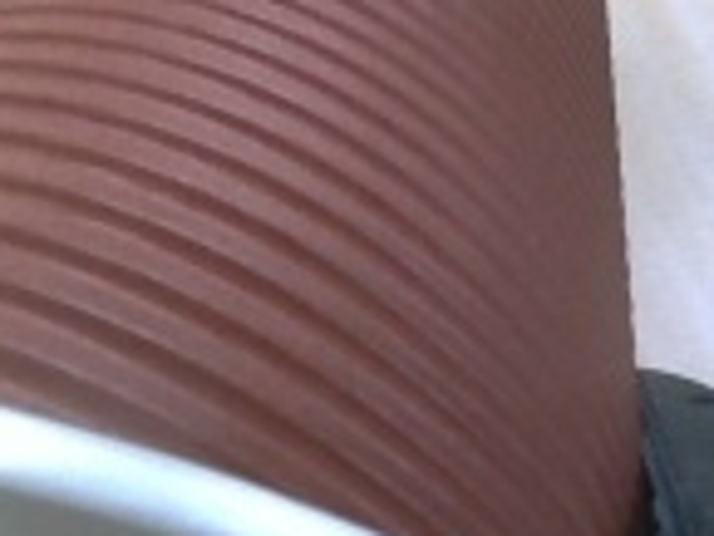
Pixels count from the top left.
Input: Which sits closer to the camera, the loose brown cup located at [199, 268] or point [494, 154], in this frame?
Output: The loose brown cup located at [199, 268] is in front.
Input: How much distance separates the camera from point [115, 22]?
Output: The camera is 8.5 cm from point [115, 22].
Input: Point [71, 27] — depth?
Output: 8.5 cm, roughly.
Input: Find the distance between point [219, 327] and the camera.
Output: Looks like 6.5 cm.
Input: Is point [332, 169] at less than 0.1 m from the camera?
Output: Yes
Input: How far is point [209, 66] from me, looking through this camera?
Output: 8.0 cm or so.
